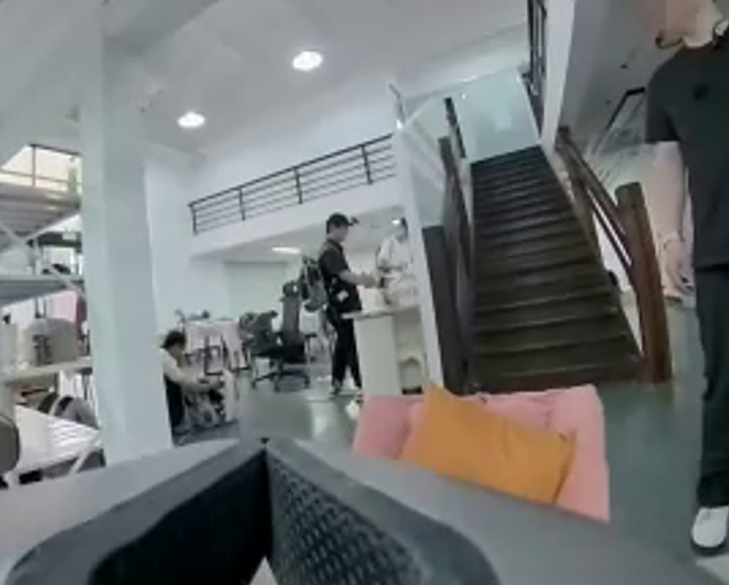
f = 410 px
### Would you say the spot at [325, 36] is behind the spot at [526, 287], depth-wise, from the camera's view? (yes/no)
Yes.

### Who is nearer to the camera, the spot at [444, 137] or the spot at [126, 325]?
spot at [126, 325]

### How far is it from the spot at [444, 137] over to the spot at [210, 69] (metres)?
4.13

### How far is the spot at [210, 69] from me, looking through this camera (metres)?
5.93

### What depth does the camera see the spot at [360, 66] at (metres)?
6.87

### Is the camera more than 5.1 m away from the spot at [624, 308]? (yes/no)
No.

